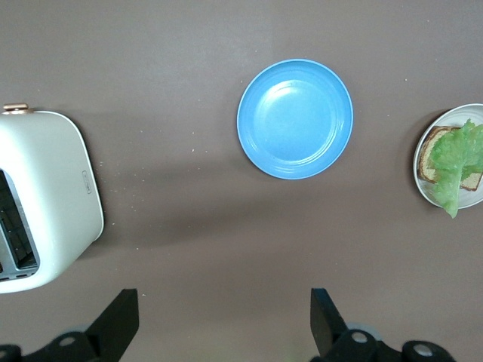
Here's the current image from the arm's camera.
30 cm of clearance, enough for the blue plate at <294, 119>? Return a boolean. true
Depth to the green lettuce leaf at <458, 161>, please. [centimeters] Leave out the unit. 50.6
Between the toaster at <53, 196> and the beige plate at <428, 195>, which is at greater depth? beige plate
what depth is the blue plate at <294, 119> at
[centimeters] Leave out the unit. 50.2
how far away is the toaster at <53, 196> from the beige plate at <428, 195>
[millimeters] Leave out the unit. 616
